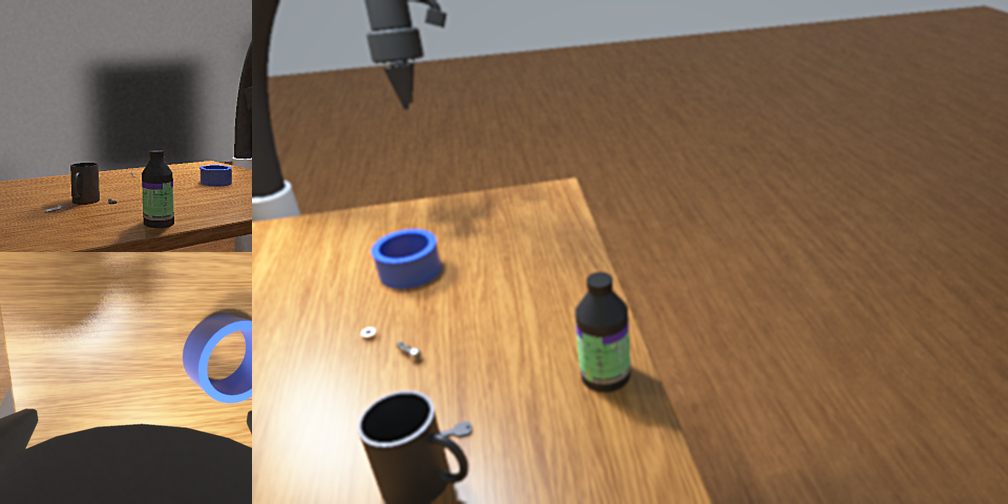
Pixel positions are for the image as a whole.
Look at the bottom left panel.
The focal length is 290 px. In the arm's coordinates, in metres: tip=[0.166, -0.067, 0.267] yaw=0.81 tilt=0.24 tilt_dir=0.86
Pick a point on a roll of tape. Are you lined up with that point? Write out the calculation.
Roll of tape: at (249, 367)
Spot straight below the gripper: (97, 326)
Error right in the image ~ 0.185 m
Error up in the image ~ -0.053 m
Image right, in the arm's axes = (cos(yaw), sin(yaw)) = (cos(0.81), sin(0.81)) = (0.689, 0.724)
Image up, in the arm's axes = (-sin(yaw), cos(yaw)) = (-0.724, 0.689)
Move = error right * image right + error up * image up = 0.185 * (0.689, 0.724) + (-0.053) * (-0.724, 0.689) = (0.166, 0.097) m
New position = tip + move = (0.166, -0.067) + (0.166, 0.097) = (0.332, 0.030) m
Distance to move = sqrt(0.166**2 + 0.097**2) = 0.192 m
Lined up (within 0.02 m)? 0.192 >= 0.02, so no
